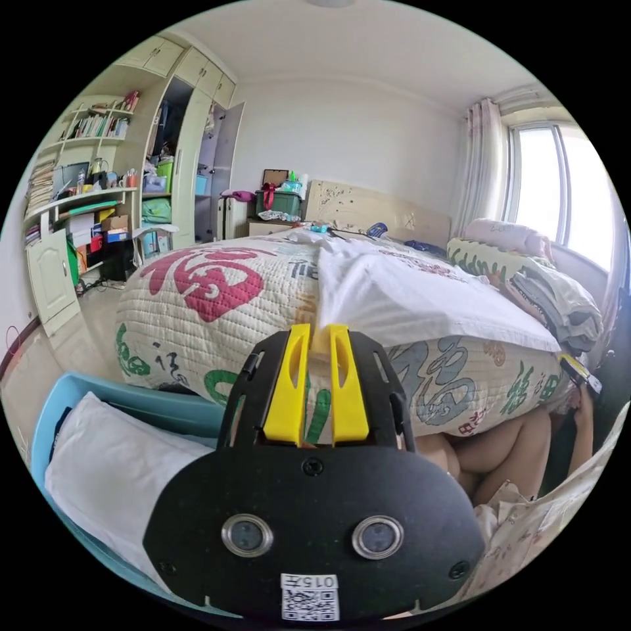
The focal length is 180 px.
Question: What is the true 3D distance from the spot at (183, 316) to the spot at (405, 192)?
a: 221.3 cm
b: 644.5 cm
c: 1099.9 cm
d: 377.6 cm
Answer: d: 377.6 cm

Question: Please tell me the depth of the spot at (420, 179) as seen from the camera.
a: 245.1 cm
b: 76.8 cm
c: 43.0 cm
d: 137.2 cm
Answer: a: 245.1 cm

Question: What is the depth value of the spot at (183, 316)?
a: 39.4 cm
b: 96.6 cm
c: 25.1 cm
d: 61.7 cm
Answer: c: 25.1 cm

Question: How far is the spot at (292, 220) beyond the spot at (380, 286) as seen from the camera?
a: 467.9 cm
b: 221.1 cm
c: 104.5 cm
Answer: b: 221.1 cm

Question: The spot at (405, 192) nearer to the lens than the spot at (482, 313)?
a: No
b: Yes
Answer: a: No

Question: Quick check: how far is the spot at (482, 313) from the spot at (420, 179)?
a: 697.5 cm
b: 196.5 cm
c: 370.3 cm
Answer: c: 370.3 cm

